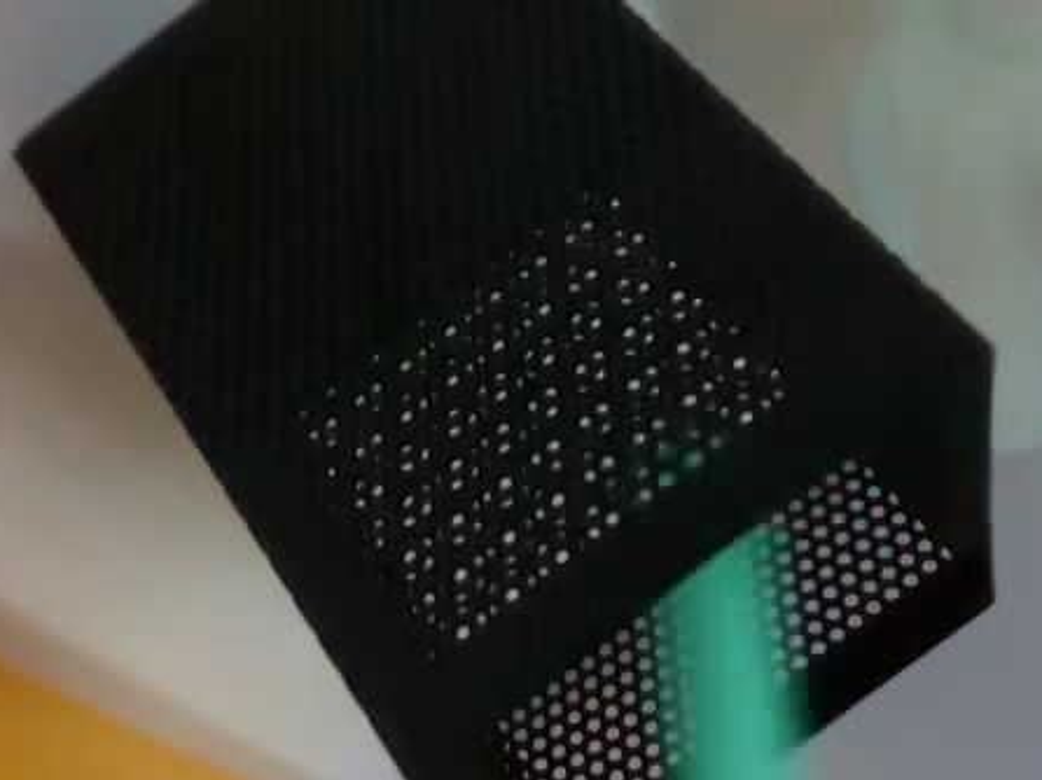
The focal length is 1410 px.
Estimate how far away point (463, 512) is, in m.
0.148
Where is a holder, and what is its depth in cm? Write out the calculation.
Position in the image: (510, 421)
Edge pixels: (264, 550), (788, 159)
Apparent size = sqrt((788 - 264)**2 + (550 - 159)**2) = 654 px
Real size ~ 7.0 cm
Distance = focal length * real size / apparent size = 1410 * 7.0 / 654 = 15.1 cm
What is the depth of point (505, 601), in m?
0.143
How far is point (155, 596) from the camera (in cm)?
27.6
